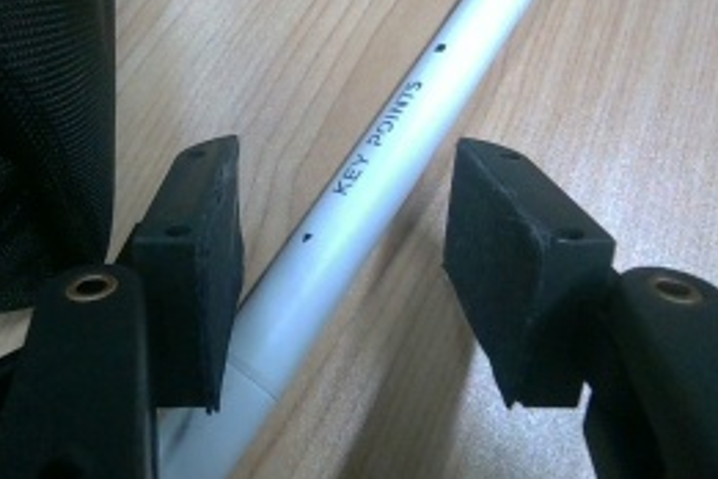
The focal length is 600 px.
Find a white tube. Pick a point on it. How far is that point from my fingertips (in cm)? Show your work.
Where the fingertips would meet: at (345, 205), depth ≈ 11.2 cm
White tube: at (301, 287), depth ≈ 9.8 cm
Forward = object depth - fingertip depth = 9.8 - 11.2 = -1.4 cm
Right of the fingertips ≈ -0.9 cm
Down from the fingertips ≈ 1.3 cm
Distance = √(forward² + right² + down²) = √((-1.4)² + (-0.9)² + 1.3²) = 2.1 cm
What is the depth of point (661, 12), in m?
0.13
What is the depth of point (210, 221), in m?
0.07
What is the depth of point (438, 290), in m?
0.10
